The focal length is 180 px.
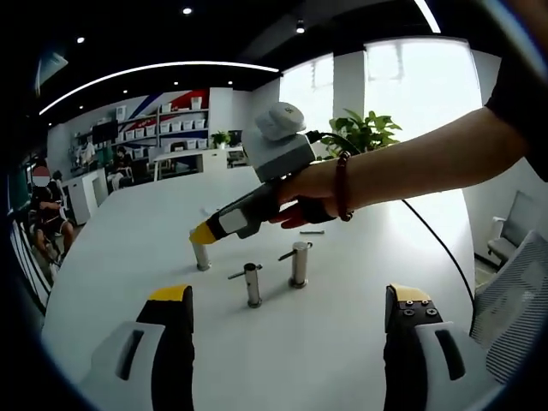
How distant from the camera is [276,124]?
0.533 feet

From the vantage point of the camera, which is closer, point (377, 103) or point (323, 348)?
point (323, 348)

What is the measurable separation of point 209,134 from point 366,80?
4.127 m

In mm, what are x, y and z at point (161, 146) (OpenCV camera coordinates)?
(-3275, -1635, 3795)

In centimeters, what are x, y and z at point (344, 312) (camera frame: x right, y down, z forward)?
(7.3, 12.9, 18.9)

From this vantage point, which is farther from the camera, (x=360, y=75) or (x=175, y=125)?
(x=175, y=125)

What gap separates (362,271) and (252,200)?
206 millimetres

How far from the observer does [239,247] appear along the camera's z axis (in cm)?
31.7

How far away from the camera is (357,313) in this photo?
18.6cm

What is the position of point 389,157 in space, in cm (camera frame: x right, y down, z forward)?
(9.0, -4.4, 13.4)

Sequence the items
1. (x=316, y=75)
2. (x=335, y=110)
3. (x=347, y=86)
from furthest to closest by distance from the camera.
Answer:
(x=316, y=75) → (x=335, y=110) → (x=347, y=86)

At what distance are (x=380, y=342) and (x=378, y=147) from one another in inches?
30.03

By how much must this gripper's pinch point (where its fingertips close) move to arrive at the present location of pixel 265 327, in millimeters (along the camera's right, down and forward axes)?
(-26, 75, 56)

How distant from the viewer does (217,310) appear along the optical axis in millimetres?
186

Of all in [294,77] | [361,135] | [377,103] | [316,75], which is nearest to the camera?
[361,135]

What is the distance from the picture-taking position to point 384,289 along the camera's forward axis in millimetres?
218

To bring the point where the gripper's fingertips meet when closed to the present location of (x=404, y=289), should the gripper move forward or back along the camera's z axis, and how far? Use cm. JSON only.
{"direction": "back", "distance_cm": 3.1}

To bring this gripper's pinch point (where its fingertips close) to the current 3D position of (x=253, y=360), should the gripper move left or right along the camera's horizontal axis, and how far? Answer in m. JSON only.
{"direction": "left", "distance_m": 0.035}

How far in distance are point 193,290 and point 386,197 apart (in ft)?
0.847

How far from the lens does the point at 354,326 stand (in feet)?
0.551

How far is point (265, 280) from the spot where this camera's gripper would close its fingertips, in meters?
0.140

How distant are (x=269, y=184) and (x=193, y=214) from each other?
1.107ft

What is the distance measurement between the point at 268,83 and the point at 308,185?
205.18 inches

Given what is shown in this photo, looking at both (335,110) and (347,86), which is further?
(335,110)

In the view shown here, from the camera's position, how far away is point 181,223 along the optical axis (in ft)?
1.267

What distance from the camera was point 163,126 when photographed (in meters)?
3.626

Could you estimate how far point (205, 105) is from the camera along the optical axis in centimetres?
419.7
